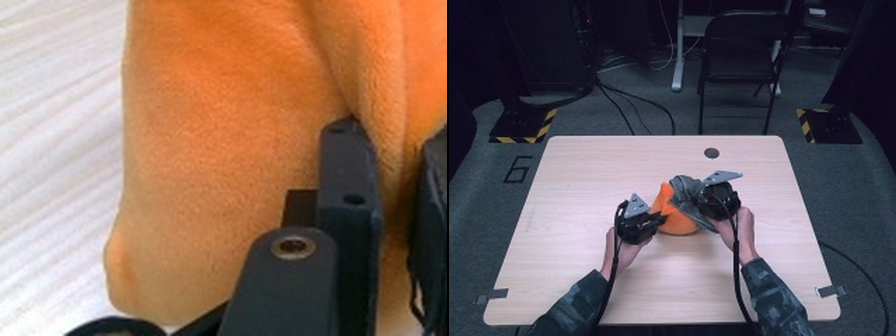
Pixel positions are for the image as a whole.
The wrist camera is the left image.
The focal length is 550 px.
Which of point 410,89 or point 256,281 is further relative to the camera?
point 410,89

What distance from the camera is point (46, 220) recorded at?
0.199 metres

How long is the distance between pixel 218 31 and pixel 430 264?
5.7 cm

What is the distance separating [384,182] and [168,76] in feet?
0.154

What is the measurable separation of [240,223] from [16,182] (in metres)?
0.122

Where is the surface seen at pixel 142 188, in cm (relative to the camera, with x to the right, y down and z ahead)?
(-1.6, 0.4, 12.2)

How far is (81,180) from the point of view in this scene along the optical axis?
21.0 centimetres

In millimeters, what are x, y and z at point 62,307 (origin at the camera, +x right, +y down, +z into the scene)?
(-46, 41, 179)

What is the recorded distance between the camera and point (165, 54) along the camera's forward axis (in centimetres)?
11.0

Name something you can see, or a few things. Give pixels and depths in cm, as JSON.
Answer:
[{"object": "fabric", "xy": [395, 185], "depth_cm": 9.6}, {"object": "orange cloth", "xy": [288, 24], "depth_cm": 9.9}]

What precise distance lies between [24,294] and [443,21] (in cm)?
14.6

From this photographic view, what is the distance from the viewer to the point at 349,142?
0.306ft

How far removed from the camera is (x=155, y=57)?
0.365 ft

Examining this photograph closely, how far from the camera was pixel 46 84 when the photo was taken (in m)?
0.243

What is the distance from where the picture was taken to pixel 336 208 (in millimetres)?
78

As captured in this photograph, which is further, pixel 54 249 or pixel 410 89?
pixel 54 249

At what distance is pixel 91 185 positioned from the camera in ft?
0.681
